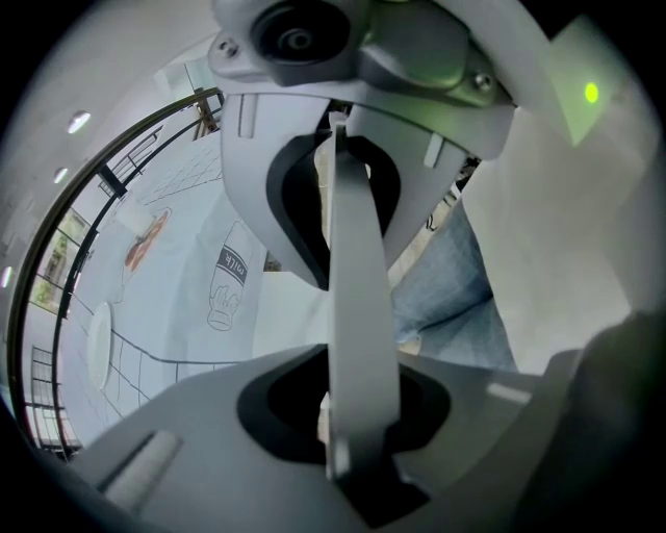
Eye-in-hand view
- How far from the camera would you say the backrest located at (359, 313) is? (in cm)
- About 5.8cm from the camera.
- Please tell me whether the point at (228, 352) or the point at (354, 184) is farther from the camera.
- The point at (228, 352), it's more distant.
- How far is the point at (252, 295) from me, looking through this camera? (in cm)
- I'd estimate 30.8cm.
